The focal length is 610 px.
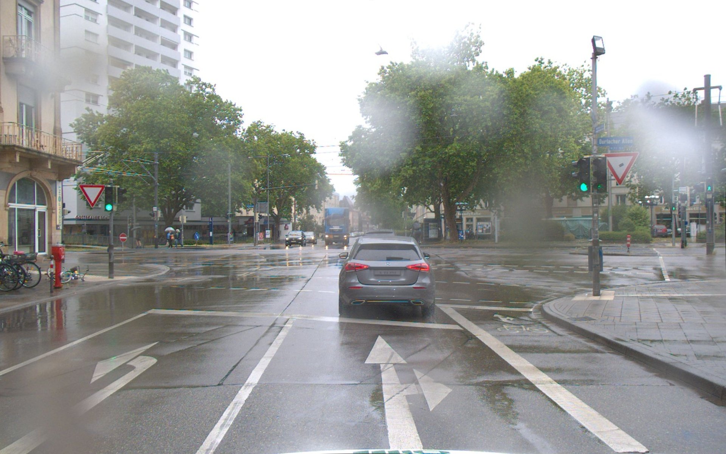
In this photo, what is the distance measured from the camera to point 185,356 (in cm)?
771

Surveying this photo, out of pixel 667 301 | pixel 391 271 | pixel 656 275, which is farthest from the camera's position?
pixel 656 275

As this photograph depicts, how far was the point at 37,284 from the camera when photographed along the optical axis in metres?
16.3

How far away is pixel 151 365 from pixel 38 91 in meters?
25.2

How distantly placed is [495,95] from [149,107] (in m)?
40.8

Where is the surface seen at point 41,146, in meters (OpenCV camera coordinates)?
(-13.93, -3.12, 25.94)

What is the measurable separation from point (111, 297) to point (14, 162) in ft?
25.9

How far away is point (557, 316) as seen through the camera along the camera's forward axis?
1056cm

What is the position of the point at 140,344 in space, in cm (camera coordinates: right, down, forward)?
(-326, 165, 872)

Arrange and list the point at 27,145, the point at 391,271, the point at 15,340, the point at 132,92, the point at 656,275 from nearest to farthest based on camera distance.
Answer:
the point at 391,271, the point at 15,340, the point at 656,275, the point at 27,145, the point at 132,92

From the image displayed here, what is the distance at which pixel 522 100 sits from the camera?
56724 mm

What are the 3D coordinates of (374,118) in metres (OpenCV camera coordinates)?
(0.52, -9.78, 59.80)

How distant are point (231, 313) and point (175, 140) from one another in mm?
66114

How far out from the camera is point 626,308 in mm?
11094

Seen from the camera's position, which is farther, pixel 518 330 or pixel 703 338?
pixel 518 330

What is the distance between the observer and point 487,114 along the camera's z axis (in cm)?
5312

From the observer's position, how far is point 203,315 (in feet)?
38.5

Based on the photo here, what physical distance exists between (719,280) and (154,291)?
4602 cm

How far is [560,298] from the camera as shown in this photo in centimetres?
1439

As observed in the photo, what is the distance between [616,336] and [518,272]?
12642 millimetres

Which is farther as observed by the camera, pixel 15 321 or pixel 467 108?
pixel 467 108

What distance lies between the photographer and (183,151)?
71.9 m
